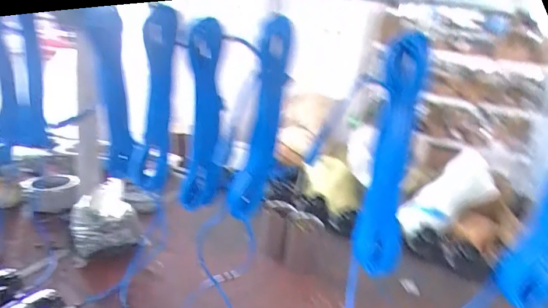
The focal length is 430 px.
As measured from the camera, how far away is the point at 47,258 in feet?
3.541

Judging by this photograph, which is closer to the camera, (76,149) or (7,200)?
(7,200)

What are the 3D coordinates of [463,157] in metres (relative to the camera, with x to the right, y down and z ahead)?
(1.098, 0.019, 2.485)

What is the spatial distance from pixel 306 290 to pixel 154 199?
530mm

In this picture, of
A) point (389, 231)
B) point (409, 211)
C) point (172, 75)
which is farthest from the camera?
point (409, 211)

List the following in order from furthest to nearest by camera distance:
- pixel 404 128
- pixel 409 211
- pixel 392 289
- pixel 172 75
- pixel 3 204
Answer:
pixel 409 211, pixel 3 204, pixel 392 289, pixel 172 75, pixel 404 128

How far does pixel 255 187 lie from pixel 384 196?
255mm

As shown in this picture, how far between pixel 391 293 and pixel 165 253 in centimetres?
59.6

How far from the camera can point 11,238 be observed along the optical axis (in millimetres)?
1104

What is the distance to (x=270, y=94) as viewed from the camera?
0.700m

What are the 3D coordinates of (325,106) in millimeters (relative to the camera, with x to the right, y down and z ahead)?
(307, -283, 2559)

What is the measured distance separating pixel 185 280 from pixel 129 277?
5.71 inches

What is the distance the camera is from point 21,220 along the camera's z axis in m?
1.103

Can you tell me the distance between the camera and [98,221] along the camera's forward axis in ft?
3.636

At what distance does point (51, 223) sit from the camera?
3.565 ft

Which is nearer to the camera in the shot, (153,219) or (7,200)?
(7,200)

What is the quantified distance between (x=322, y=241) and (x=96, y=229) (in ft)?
1.976

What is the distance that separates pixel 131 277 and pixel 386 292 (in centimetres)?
62.4

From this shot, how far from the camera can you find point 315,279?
3.986 feet

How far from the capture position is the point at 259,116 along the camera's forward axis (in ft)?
2.397

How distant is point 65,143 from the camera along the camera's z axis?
60.13 inches

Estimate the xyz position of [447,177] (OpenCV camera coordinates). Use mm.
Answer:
(1029, 137, 2549)

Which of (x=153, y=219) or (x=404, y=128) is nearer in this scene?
(x=404, y=128)
